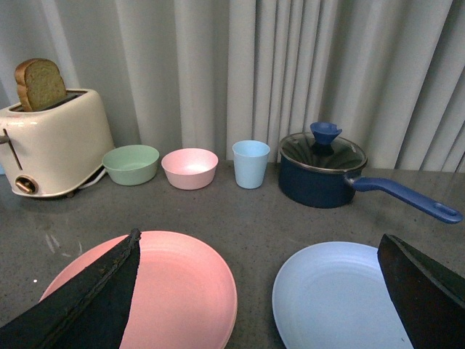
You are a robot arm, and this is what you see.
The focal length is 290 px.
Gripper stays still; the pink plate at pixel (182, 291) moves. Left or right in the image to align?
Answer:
Right
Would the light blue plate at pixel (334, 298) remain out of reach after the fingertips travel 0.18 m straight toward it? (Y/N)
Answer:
Y
